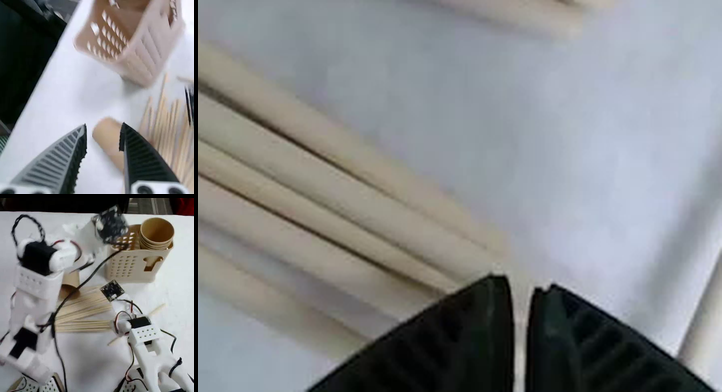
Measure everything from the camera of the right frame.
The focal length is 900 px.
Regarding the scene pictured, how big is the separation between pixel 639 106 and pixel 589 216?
19 millimetres

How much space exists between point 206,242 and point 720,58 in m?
0.084

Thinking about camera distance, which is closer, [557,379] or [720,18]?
[557,379]

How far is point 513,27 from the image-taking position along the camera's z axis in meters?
0.137

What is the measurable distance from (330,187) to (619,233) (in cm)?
4.5

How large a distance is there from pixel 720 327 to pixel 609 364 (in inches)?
1.59

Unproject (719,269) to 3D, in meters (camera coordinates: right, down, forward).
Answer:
(0.041, 0.012, 0.140)

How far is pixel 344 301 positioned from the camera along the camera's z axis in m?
0.142

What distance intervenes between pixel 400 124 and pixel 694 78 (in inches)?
1.82

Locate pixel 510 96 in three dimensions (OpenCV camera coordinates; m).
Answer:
(0.008, -0.015, 0.138)

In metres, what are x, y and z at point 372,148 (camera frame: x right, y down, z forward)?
(-0.013, -0.007, 0.139)

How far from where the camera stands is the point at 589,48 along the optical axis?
13.7cm

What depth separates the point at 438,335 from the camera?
0.380 ft

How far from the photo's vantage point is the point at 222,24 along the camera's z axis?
0.452 ft

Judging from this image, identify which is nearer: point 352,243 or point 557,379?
point 557,379

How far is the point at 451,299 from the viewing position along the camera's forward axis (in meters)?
0.123

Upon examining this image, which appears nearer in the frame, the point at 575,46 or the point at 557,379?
the point at 557,379

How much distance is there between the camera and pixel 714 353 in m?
0.141

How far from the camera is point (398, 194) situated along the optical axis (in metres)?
0.140

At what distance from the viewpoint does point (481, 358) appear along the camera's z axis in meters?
0.115
